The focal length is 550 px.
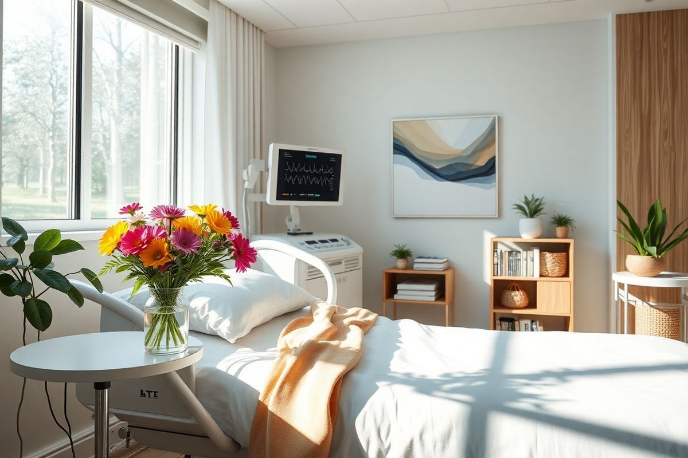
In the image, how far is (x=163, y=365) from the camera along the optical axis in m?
1.40

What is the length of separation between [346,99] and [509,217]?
59.0 inches

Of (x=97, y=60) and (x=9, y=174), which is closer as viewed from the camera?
(x=9, y=174)

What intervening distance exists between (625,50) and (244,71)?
2.46 metres

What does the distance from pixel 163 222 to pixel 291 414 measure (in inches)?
24.8

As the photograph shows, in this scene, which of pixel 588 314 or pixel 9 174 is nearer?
pixel 9 174

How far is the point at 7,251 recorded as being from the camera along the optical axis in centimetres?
210

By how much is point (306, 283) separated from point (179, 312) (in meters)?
1.78

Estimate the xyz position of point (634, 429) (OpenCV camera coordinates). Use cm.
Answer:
(69, 47, 130)

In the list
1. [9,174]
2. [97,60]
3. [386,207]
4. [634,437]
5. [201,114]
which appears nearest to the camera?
[634,437]

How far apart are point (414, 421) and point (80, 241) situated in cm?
178

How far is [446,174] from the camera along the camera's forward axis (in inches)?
155

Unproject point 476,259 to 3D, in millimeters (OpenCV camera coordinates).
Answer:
(941, 218, 3924)

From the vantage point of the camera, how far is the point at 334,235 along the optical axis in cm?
376

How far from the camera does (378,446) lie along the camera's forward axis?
1427 millimetres

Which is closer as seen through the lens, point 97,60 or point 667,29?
point 97,60

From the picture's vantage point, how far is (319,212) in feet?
14.1

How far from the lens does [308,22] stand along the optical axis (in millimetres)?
3752

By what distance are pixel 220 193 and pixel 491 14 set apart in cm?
209

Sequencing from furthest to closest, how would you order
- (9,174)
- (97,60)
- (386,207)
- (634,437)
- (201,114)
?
(386,207) → (201,114) → (97,60) → (9,174) → (634,437)

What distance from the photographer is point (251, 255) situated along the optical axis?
5.18ft

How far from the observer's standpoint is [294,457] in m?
1.43

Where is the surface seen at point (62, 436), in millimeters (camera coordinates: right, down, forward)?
(-1207, 892, 2365)
